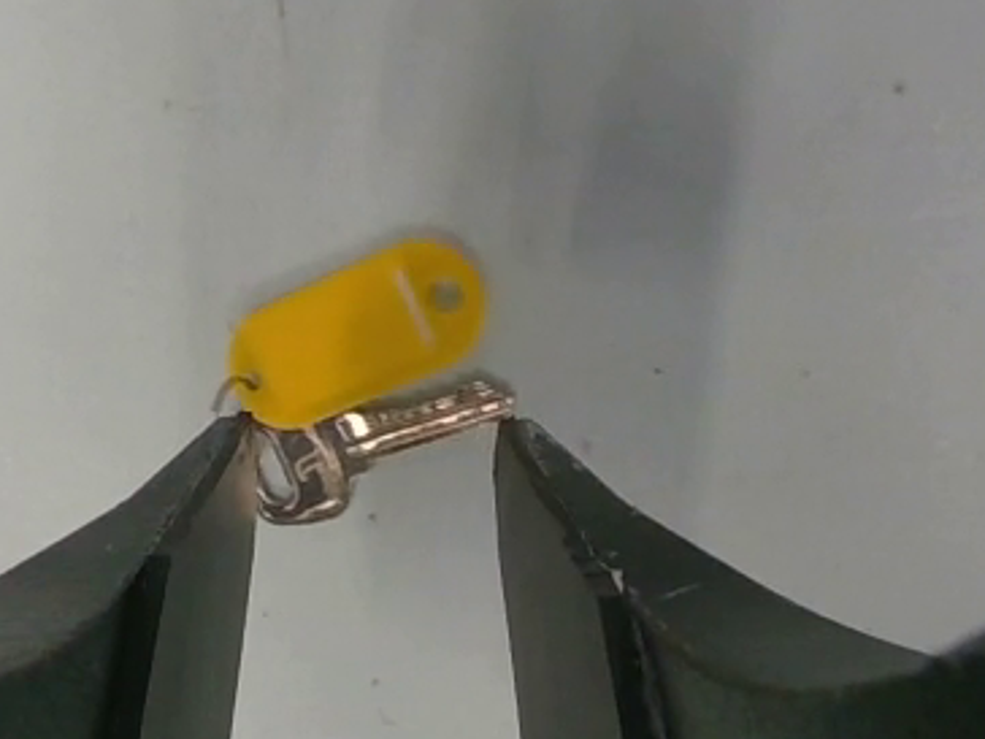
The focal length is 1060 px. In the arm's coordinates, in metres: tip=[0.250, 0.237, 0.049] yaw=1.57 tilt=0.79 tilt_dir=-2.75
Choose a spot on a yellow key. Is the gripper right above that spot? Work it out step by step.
Yellow key: at (399, 315)
Where the gripper would land: (448, 387)
Error right in the image: about -0.007 m
Error up in the image: about 0.013 m
Image right, in the arm's axes = (cos(yaw), sin(yaw)) = (cos(1.57), sin(1.57)) = (0.001, 1.000)
Image up, in the arm's axes = (-sin(yaw), cos(yaw)) = (-1.000, 0.001)
Move = error right * image right + error up * image up = -0.007 * (0.001, 1.000) + 0.013 * (-1.000, 0.001) = (-0.013, -0.007) m
Target = tip + move = (0.250, 0.237) + (-0.013, -0.007) = (0.237, 0.230) m
Distance to move = sqrt((-0.013)^2 + (-0.007)^2) = 0.015 m
Lined up (within 0.02 m)? 0.015 < 0.02, so yes
